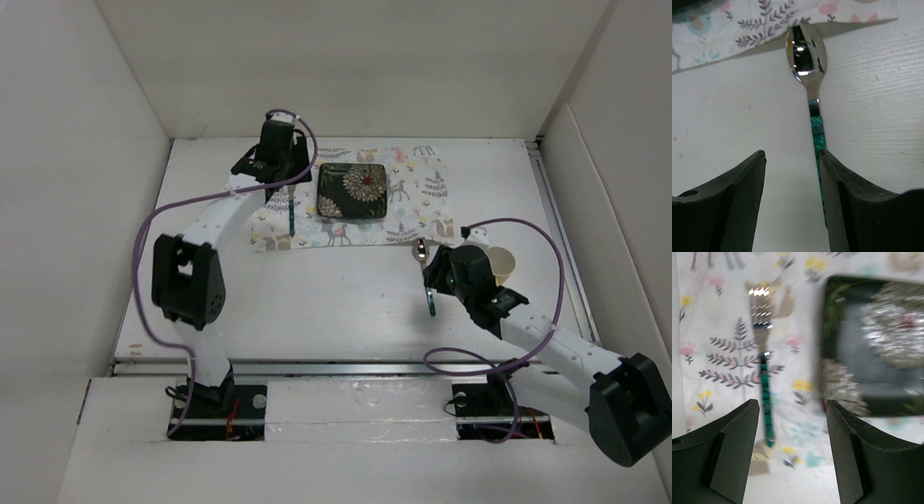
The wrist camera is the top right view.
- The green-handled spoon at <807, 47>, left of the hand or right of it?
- Right
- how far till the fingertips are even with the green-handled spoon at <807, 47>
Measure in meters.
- 0.110 meters
